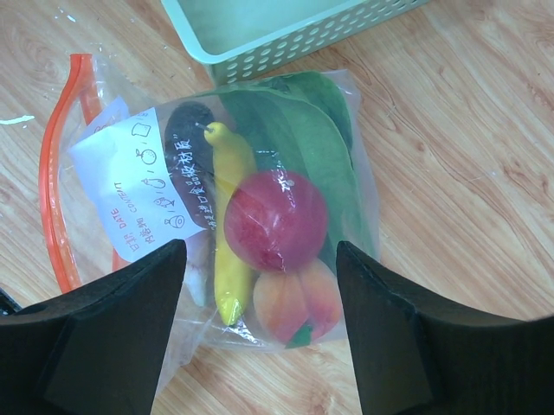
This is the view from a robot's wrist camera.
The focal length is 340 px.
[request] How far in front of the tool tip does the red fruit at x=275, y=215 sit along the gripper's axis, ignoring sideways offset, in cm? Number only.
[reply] 5.6
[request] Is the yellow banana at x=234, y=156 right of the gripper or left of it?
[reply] left
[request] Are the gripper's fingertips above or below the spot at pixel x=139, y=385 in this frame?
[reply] above
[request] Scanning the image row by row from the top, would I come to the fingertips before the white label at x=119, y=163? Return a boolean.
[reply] false
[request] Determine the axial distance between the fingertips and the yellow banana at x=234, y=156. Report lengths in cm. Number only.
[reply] 10.0
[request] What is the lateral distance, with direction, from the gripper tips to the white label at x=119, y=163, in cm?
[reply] left: 8.4
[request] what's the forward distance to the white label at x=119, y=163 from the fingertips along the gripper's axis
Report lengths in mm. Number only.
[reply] 63
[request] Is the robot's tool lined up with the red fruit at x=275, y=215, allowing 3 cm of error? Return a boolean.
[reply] false
